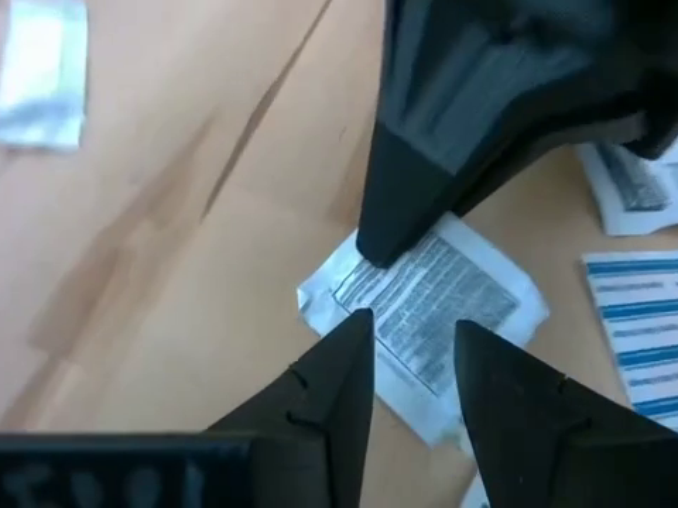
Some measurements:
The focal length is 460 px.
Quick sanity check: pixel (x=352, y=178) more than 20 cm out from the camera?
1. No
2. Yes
1.
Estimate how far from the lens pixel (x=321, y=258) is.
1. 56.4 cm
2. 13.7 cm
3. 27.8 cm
2.
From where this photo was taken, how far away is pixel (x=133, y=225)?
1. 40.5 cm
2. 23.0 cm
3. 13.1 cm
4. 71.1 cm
3.
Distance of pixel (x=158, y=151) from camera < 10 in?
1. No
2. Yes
2.
